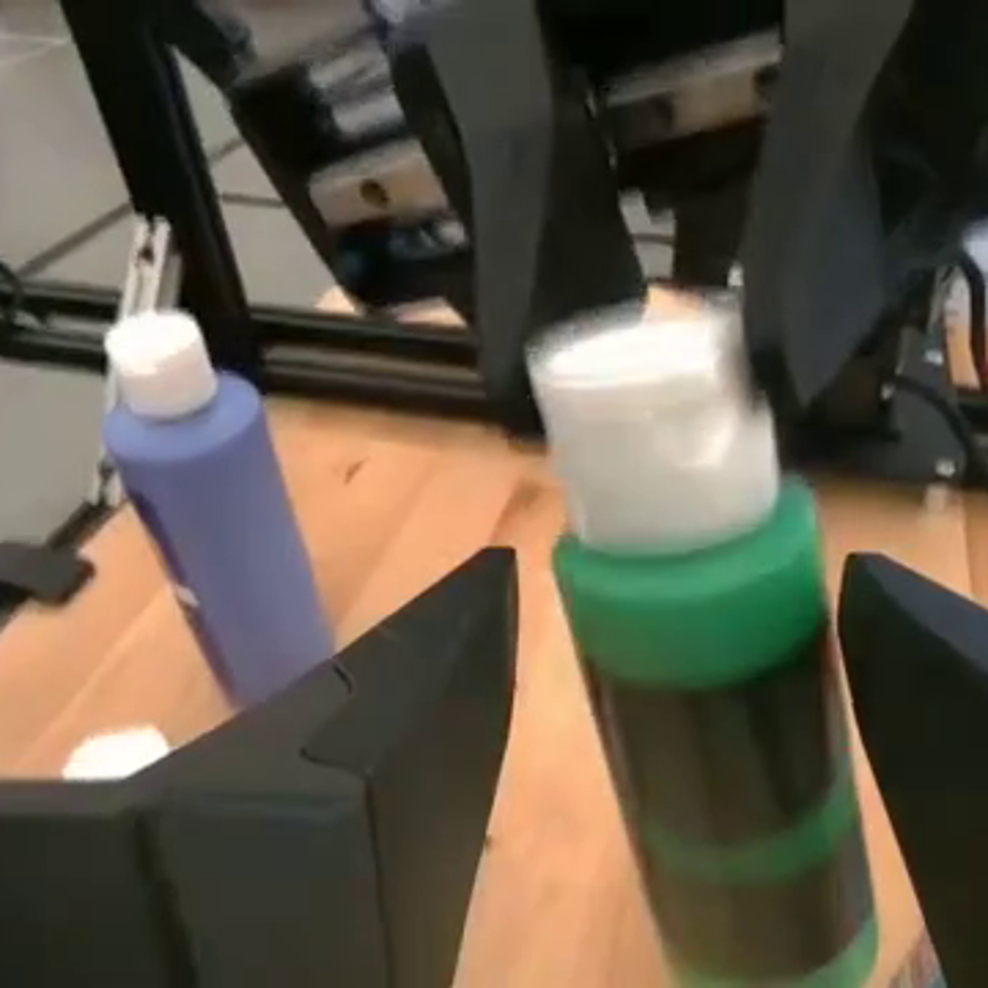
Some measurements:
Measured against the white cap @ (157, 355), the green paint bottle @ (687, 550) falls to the right in the image.
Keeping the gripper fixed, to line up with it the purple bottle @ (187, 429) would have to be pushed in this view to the right.
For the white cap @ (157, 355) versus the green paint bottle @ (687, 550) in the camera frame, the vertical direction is up.
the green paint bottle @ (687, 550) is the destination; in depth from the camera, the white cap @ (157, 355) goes closer
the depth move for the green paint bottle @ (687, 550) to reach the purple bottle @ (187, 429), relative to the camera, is farther
